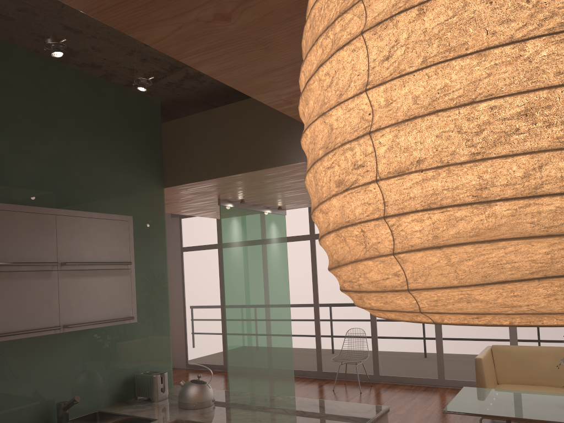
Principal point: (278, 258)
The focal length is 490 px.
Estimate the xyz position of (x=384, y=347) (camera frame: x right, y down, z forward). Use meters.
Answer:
(1.69, 1.43, 7.78)

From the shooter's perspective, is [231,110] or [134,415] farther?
[231,110]

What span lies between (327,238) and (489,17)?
7.8 inches

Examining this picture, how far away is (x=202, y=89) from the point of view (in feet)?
13.4

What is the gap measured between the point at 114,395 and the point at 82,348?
463mm

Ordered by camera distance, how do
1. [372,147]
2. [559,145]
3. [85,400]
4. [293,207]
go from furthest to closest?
[293,207]
[85,400]
[372,147]
[559,145]

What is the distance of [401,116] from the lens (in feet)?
1.02

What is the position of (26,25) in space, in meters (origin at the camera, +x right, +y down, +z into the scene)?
(-1.52, -1.41, 2.94)

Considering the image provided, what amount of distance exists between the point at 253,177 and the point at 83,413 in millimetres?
2179

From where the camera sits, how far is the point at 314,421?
2.98 meters

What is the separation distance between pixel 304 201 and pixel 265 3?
374 centimetres

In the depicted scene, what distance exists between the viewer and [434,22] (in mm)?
296

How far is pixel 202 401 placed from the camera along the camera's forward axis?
342 centimetres

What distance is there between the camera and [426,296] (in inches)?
13.3

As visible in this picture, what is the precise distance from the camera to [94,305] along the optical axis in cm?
311

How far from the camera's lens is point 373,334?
786cm

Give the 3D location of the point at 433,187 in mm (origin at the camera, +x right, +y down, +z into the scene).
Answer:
(97, -45, 305)

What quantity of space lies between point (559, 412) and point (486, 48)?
452cm

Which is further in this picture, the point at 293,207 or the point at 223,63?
the point at 293,207

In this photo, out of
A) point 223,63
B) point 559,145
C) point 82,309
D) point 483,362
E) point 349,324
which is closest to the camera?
point 559,145

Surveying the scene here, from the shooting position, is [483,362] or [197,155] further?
[483,362]

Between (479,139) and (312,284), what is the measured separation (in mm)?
8192

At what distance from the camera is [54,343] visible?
3.28 metres
